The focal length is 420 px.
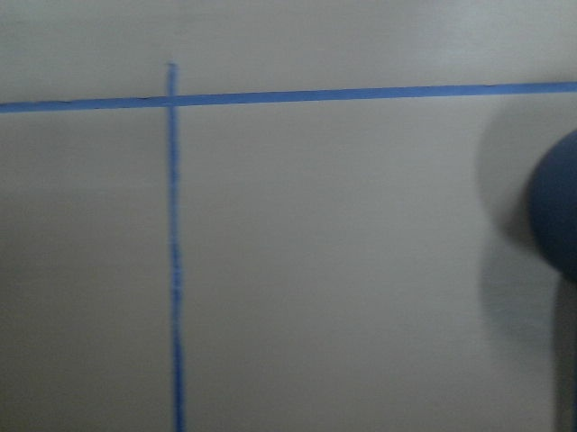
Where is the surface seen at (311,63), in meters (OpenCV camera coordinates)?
(0.022, -0.150, 0.406)

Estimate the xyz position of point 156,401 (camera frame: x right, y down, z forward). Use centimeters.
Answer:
(-13.3, 18.4, 42.0)

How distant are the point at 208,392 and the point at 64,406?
14.7 centimetres

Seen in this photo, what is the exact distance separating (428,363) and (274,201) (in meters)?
0.222

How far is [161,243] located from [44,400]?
200 millimetres

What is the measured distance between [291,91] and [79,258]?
0.265 metres

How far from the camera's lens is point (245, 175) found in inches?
16.16

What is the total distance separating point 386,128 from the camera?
1.339 ft

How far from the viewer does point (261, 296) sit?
0.415m

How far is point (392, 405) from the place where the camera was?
419 millimetres

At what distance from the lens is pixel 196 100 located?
40.8cm

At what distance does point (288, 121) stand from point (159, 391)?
29.7cm

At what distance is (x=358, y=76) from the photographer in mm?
406

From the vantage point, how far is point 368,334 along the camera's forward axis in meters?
0.416

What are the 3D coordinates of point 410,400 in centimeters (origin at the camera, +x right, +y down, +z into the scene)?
(12.2, 18.3, 41.9)

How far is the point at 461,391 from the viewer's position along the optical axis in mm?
418

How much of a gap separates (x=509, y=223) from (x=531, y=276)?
0.057m

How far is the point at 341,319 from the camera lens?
1.364 ft
